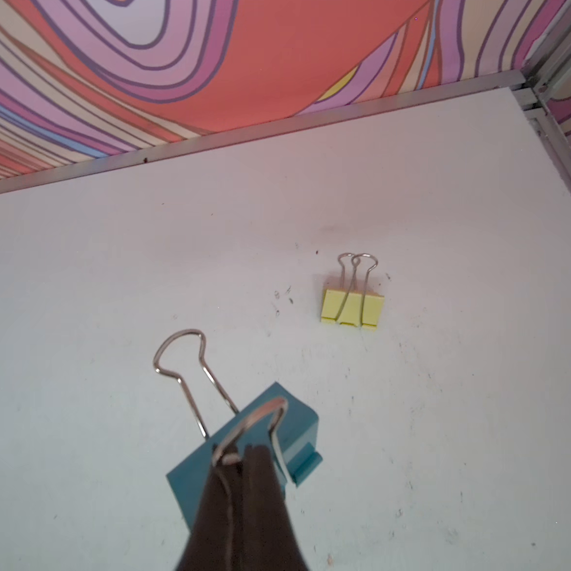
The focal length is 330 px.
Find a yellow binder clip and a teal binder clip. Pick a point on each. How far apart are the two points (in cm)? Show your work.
Yellow binder clip: pixel (350, 307), depth ≈ 29.9 cm
Teal binder clip: pixel (288, 409), depth ≈ 11.7 cm
Gap in the image plane ≈ 8.0 cm
Depth gap = 29.9 − 11.7 = 18.2 cm
Straight-line distance = √(gap in the image plane² + depth gap²) = √(8.0² + 18.2²) = 19.9 cm
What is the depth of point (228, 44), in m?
0.336
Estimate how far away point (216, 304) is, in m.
0.325
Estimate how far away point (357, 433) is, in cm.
28.1
